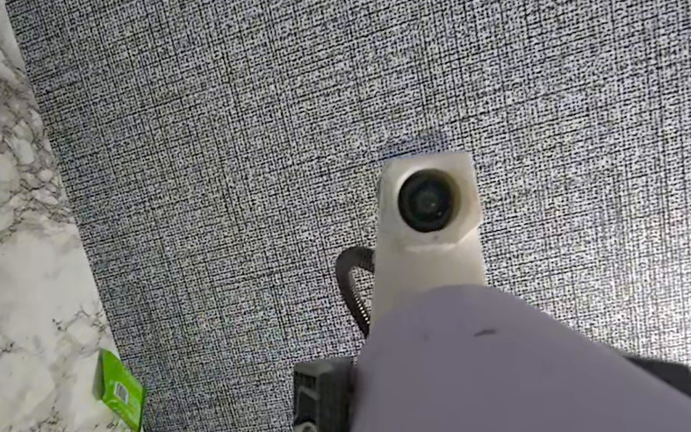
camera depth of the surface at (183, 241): 62 centimeters
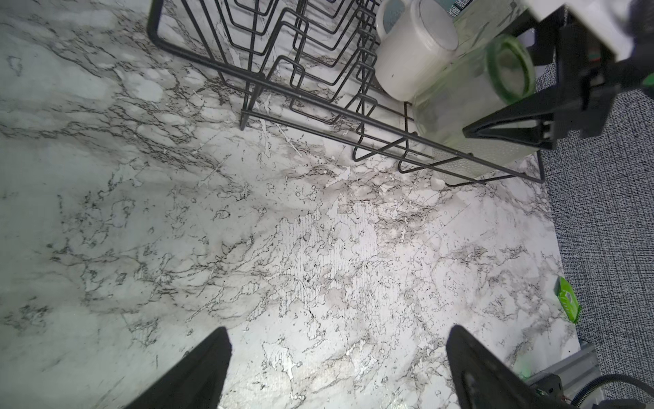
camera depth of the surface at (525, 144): 24 centimeters
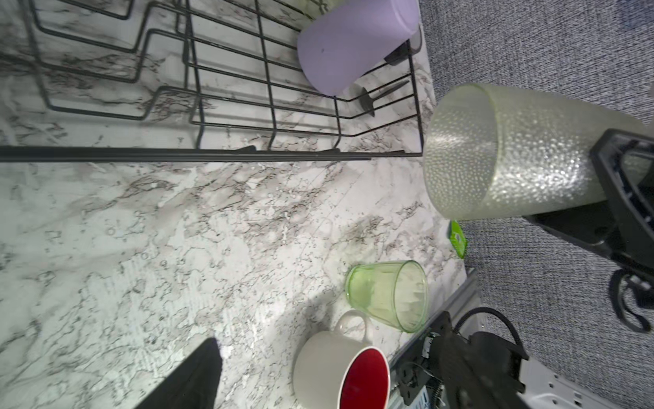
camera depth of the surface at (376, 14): 26 centimeters
